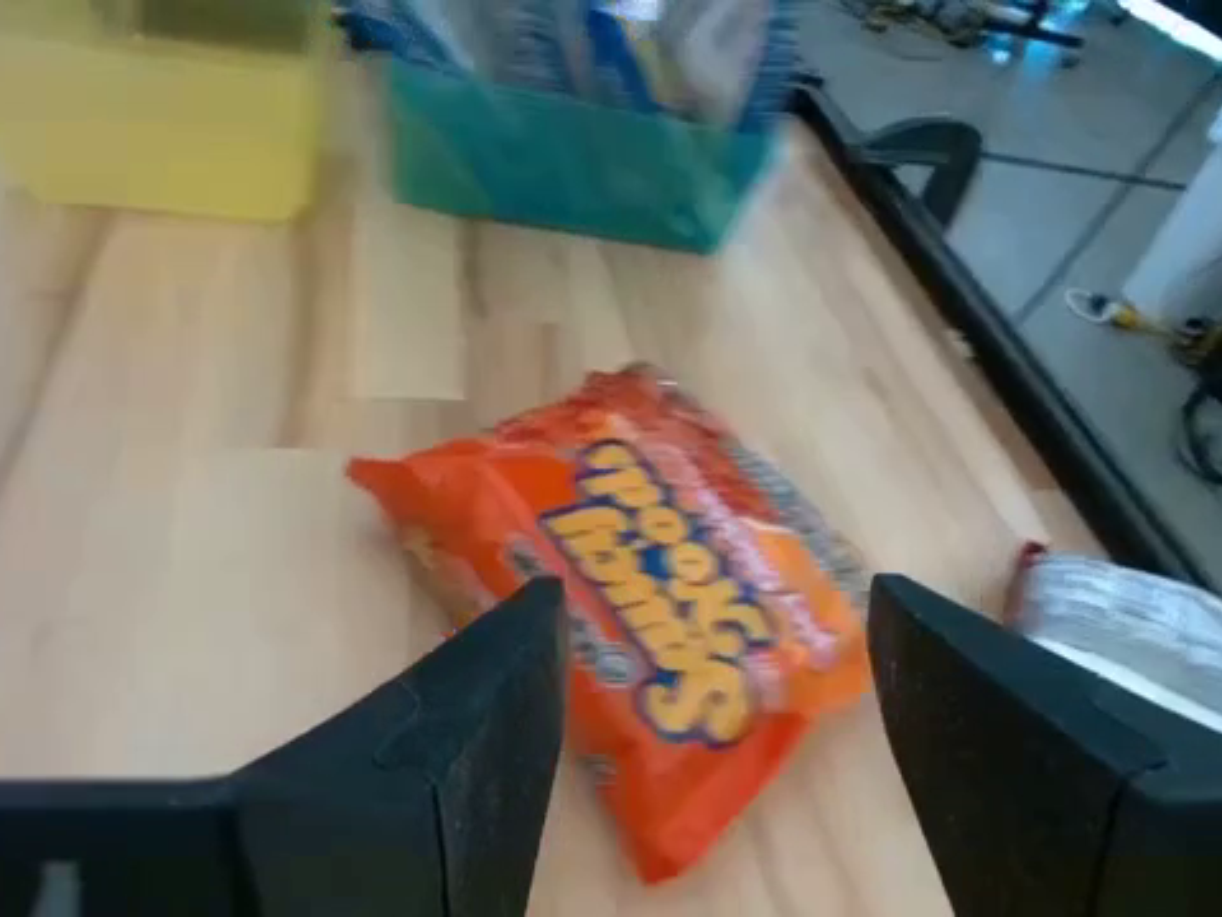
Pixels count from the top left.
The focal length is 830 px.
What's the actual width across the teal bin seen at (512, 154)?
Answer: Approximately 6.2 centimeters
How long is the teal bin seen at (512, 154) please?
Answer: Approximately 16.4 centimeters
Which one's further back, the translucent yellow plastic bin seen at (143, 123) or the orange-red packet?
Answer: The translucent yellow plastic bin
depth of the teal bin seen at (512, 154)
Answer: Approximately 37.0 centimeters
